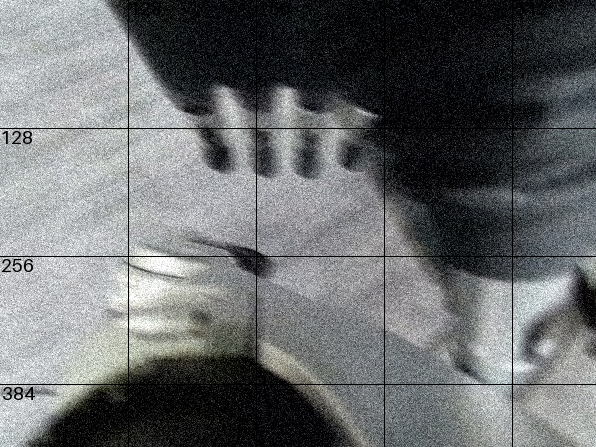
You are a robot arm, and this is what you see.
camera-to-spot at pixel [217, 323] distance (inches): 3.3
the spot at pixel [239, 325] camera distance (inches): 3.0
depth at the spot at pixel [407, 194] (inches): 2.5
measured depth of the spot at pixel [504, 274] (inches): 2.4
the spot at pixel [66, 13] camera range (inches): 23.3
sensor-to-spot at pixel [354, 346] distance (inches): 2.9
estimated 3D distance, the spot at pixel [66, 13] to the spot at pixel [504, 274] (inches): 32.5
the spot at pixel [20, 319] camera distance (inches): 20.3
